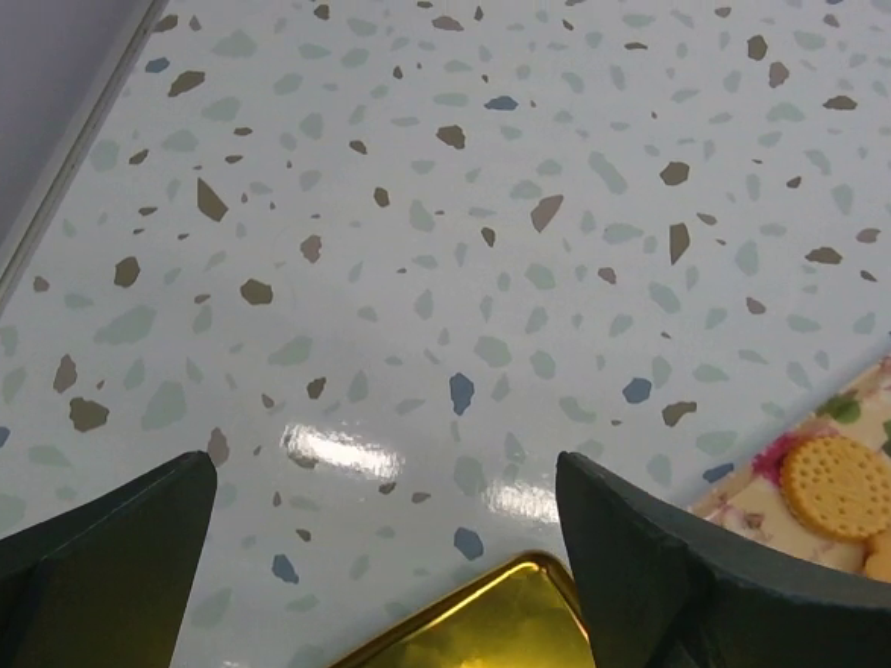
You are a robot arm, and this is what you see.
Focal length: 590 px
Q1. Should a hand pushing the orange cookie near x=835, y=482 toward the gripper rest on its left side, camera's view?
A1. no

Q2. If the gripper is at the image centre, which way, right or left, must it move in the image to get away from the orange cookie?
A2. left

